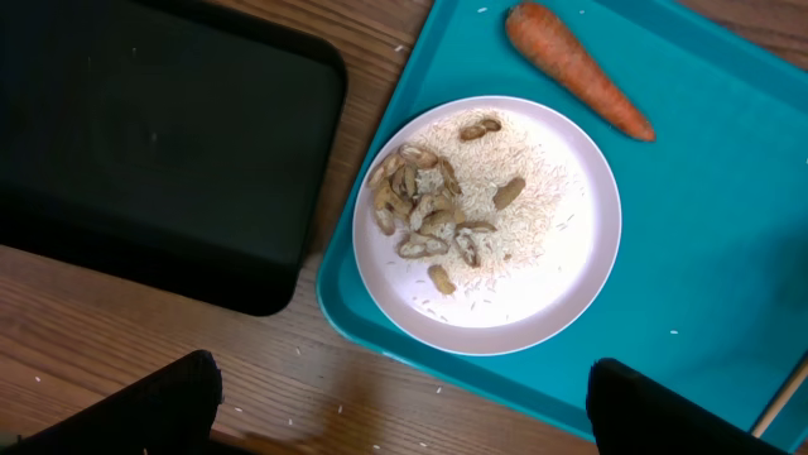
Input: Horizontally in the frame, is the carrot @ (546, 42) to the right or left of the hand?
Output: Right.
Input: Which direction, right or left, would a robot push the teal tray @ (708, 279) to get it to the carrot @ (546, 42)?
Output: Left.
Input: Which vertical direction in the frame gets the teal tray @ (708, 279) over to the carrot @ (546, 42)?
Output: Up.
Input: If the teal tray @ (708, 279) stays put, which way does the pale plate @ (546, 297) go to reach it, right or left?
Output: Right.
